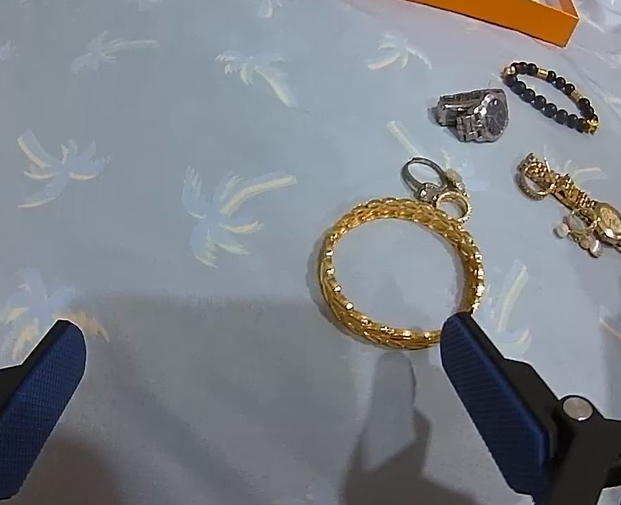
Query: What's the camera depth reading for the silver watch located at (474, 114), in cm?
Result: 19.0 cm
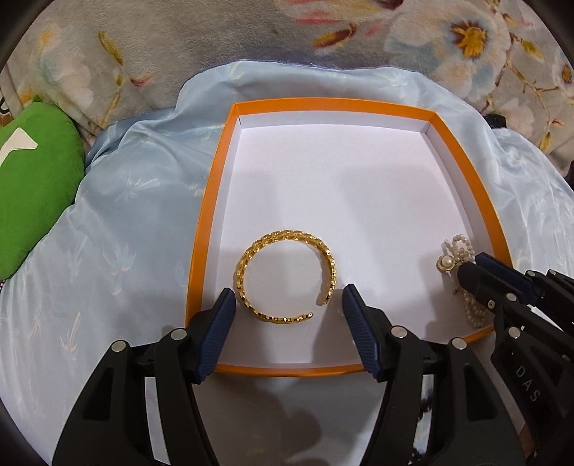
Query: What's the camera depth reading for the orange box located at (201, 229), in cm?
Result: 11.8 cm
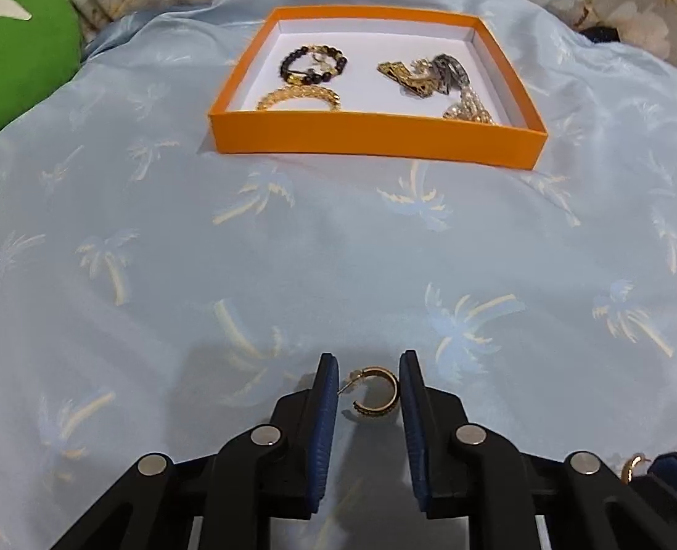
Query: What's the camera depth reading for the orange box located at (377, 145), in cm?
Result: 21.1 cm
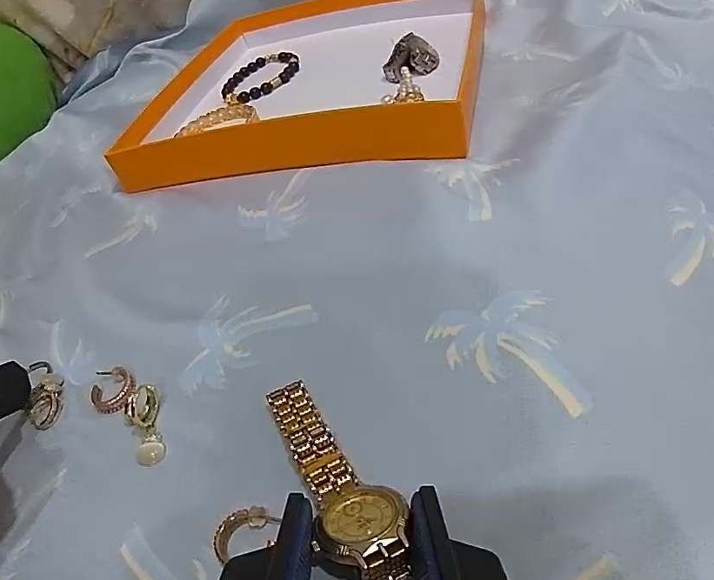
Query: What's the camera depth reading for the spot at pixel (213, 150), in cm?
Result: 26.9 cm
